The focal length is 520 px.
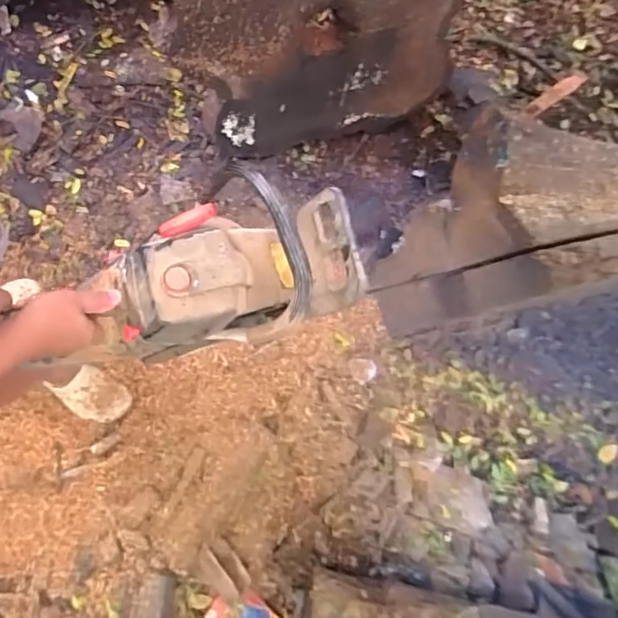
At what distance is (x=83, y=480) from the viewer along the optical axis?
1135 mm

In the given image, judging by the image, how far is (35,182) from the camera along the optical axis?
1190 mm

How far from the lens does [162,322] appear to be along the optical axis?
57.3 cm

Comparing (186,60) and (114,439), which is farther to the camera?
(114,439)

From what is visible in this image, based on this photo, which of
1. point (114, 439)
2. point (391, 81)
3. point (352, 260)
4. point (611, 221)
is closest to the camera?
point (352, 260)

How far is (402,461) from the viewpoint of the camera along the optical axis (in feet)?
4.190

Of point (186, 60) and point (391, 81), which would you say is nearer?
point (186, 60)

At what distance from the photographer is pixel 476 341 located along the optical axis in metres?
1.387

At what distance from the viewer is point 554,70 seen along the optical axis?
1.524 metres

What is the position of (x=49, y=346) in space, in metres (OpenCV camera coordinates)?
(-0.260, 0.036, 0.500)

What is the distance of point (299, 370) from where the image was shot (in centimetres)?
127.7

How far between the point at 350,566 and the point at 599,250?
2.501 feet

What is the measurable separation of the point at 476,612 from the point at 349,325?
557mm

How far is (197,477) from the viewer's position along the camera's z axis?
3.844ft

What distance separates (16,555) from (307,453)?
0.640 meters

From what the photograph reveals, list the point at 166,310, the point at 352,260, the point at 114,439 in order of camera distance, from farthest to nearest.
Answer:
the point at 114,439, the point at 352,260, the point at 166,310

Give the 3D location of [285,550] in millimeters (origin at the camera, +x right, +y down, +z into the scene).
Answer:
(-68, 466, 1201)

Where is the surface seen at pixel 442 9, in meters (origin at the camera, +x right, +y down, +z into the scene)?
(0.303, -0.690, 1.153)

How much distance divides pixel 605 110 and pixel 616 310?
0.557m

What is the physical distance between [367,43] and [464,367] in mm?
779

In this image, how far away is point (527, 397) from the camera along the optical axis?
1330mm

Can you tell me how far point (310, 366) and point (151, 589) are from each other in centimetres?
54.0

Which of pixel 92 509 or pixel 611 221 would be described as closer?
pixel 611 221
